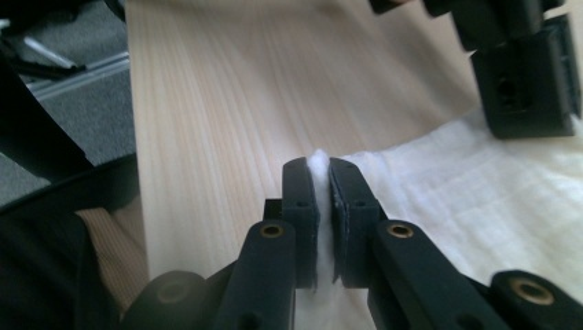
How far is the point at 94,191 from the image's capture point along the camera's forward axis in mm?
319

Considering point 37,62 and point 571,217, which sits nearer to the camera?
point 571,217

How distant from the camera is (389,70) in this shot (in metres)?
0.160

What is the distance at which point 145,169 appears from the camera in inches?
5.95

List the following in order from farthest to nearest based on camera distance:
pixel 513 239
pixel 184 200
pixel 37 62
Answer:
pixel 37 62 > pixel 184 200 > pixel 513 239

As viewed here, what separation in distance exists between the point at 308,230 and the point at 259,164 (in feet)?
0.245

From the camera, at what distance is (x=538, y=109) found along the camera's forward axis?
11.1 centimetres

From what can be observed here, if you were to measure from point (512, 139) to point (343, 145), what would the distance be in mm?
74

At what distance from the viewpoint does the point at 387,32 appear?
0.172 metres

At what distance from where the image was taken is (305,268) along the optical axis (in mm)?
76

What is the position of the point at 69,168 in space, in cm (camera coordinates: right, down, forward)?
(-27.0, 0.5, 36.1)

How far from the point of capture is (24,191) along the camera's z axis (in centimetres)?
93.1

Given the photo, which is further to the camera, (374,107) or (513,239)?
(374,107)

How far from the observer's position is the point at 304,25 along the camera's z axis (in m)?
0.183

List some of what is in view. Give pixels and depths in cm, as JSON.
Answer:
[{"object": "cloth", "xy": [481, 200], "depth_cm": 12.4}]

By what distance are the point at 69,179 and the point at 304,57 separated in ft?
1.034

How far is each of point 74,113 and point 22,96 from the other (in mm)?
920

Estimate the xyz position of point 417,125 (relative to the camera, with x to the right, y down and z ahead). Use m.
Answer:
(0.061, -0.019, 0.143)
